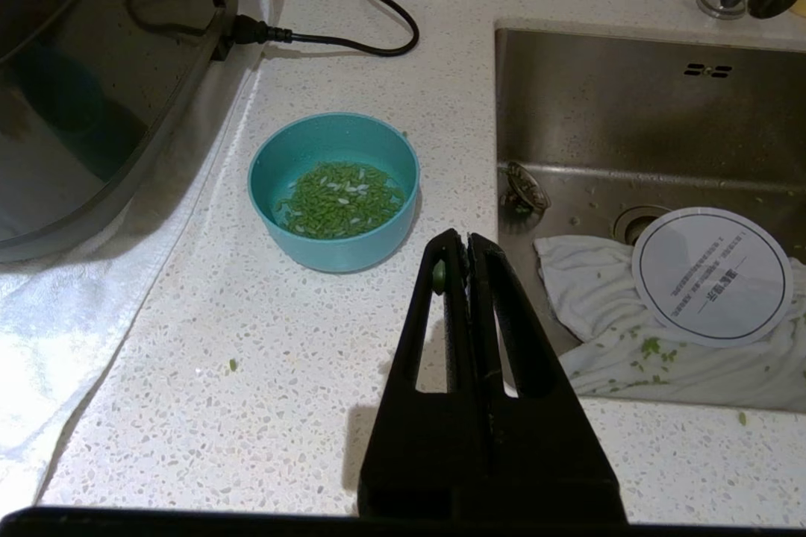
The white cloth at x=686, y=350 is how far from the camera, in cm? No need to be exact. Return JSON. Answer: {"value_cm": 54}
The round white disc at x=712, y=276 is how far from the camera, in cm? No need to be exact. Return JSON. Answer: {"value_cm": 57}
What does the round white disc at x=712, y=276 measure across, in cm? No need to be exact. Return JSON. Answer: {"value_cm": 18}
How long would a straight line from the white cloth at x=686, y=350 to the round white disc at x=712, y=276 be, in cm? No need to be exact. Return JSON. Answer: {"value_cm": 10}
